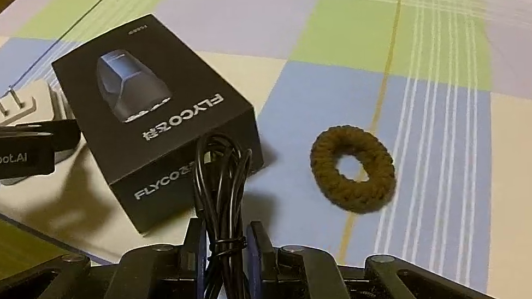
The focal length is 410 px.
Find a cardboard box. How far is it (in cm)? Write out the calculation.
Pixel: (143, 96)
Edges: (90, 150), (223, 79)
Span in pixels = √((223 − 90)² + (150 − 79)²) = 151 px
Physical span ≈ 7.6 cm
Distance = focal length × physical span / span in pixels = 410 × 7.6 / 151 = 20.6 cm
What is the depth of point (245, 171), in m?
0.15
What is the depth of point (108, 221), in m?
0.22
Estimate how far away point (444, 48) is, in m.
0.27
